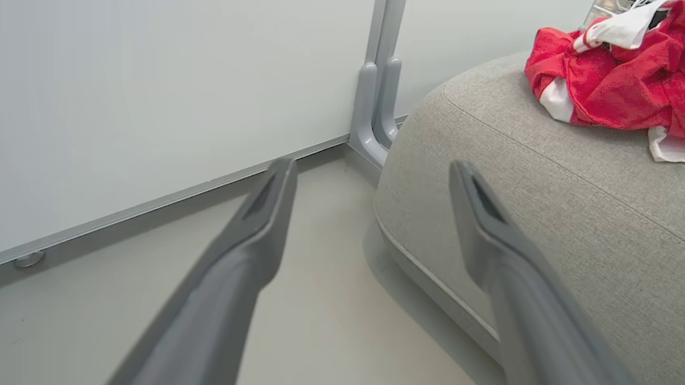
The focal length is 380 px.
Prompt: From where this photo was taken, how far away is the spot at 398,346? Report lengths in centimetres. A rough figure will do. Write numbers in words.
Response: fifty-five centimetres

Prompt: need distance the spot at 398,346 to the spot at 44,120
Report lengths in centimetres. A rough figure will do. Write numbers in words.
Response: fifty-two centimetres

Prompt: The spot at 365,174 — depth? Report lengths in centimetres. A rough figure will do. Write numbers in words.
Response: eighty-one centimetres

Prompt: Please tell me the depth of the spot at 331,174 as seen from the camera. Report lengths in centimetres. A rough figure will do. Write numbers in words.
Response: eighty centimetres

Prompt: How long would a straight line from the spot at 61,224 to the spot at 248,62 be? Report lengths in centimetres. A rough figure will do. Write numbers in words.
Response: thirty-three centimetres

